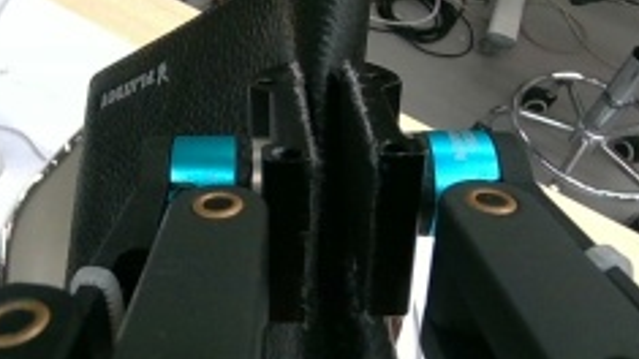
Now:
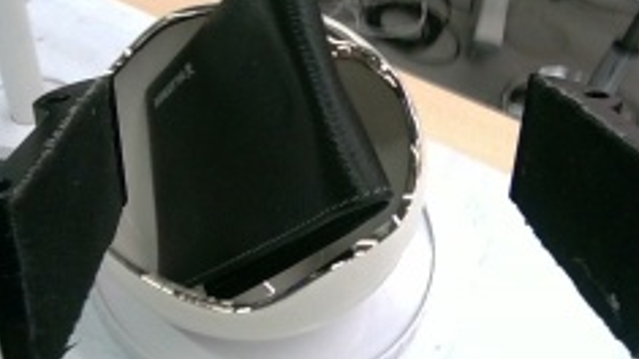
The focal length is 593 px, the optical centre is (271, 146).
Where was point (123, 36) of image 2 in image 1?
[94, 71]
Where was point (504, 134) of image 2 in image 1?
hidden
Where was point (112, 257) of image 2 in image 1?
out of view
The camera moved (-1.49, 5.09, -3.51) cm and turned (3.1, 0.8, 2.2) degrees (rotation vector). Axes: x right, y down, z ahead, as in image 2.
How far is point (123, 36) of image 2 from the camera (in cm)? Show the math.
In image 1: (94, 71)
Lens distortion: small
Corrected for the turn = (94, 71) rotated by (-3.1, -0.8, -2.2) degrees = (84, 110)
Disparity in y = 110 - 36 = 74 px
Pixels from centre = 110 - 146 = -36 px
Depth = (focal length · move down - pixels from centre · move ahead) / disparity = (593 · 5.09 - (-36) · (-3.51)) / 74 = (3018.37 - 126.36) / 74 = 2892.01 / 74 = 39.1 cm
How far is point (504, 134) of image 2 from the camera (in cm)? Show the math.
In image 1: hidden, so can't triangulate
Depth ≈ 38.8 cm
